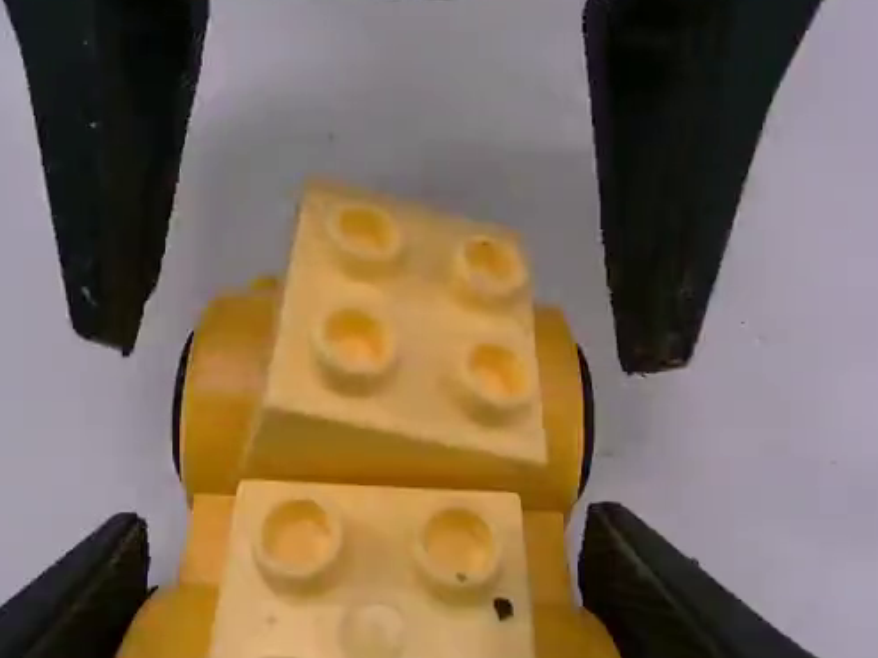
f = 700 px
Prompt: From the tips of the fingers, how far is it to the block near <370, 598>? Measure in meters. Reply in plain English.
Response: The gap between the jaw tips and the block near <370, 598> is about 0.025 meters.

